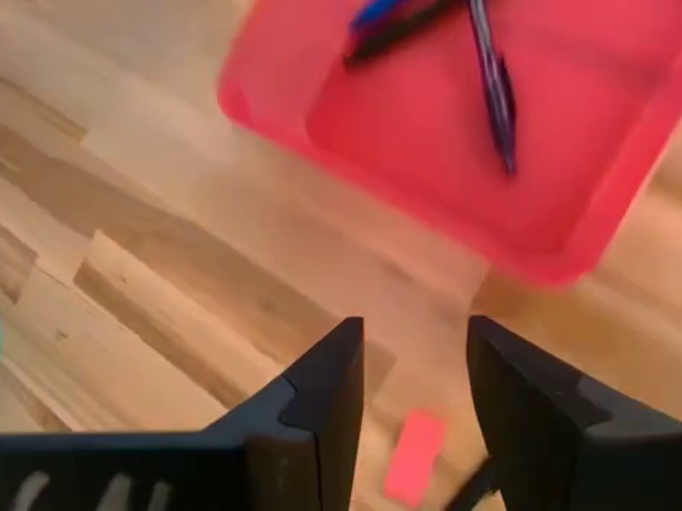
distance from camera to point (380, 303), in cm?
The depth is 25.5 cm.

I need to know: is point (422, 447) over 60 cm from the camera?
no

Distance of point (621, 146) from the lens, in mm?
Roughly 214 mm from the viewpoint.

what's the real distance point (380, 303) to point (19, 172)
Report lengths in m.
Around 0.303 m, point to point.

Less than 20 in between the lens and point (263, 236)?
yes

